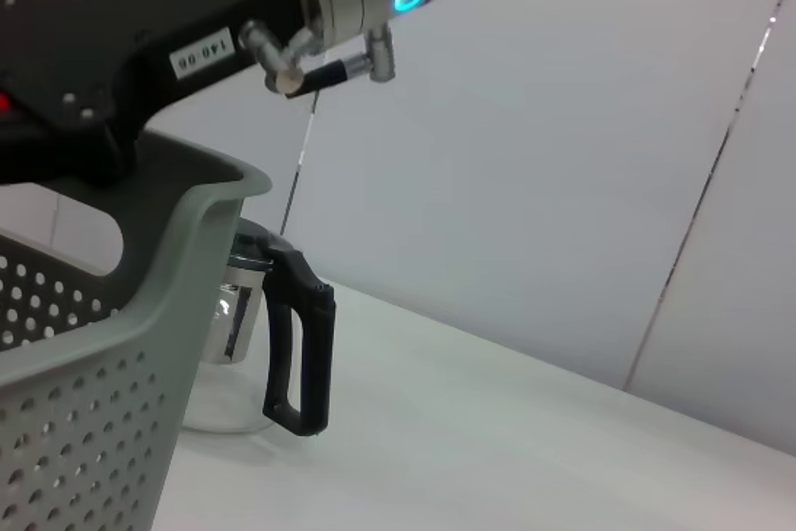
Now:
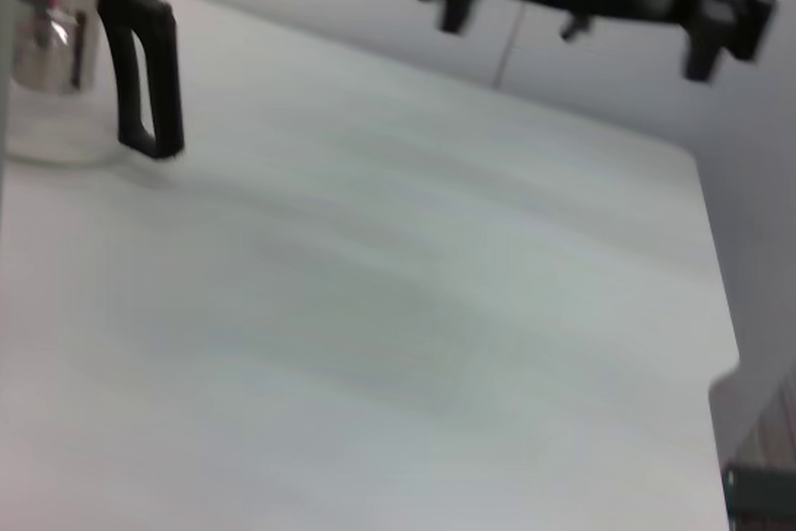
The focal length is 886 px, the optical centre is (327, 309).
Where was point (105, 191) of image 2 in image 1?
[244, 462]
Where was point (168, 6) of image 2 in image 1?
[330, 287]
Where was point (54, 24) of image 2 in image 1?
[221, 297]
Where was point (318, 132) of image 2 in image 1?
[453, 418]
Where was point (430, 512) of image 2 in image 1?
out of view
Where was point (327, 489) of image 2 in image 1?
out of view
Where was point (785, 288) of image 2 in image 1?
out of view
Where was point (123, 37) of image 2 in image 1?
[282, 313]
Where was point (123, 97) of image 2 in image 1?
[274, 370]
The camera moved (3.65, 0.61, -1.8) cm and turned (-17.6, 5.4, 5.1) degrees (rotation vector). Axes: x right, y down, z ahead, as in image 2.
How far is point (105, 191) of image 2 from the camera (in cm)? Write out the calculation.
Same point in image 1: (244, 462)
Lens distortion: small
Without the rotation = (244, 462) rotated by (17.6, -5.4, -5.1) degrees = (161, 199)
Shift in x = 161 - 105 = 56 px
Pixels from centre = 161 - 327 = -166 px
Depth = (focal length * move right - pixels from centre * move ahead) / shift = (886 * 3.65 - (-166) * (-1.8)) / 56 = (3233.9 - 298.8) / 56 = 2935.1 / 56 = 52.4 cm
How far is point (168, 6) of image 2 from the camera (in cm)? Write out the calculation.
Same point in image 1: (330, 287)
Lens distortion: small
Without the rotation = (330, 287) rotated by (17.6, -5.4, -5.1) degrees = (229, 7)
Shift in x = 229 - 168 = 61 px
Pixels from centre = 229 - 327 = -98 px
Depth = (focal length * move right - pixels from centre * move ahead) / shift = (886 * 3.65 - (-98) * (-1.8)) / 61 = (3233.9 - 176.4) / 61 = 3057.5 / 61 = 50.1 cm
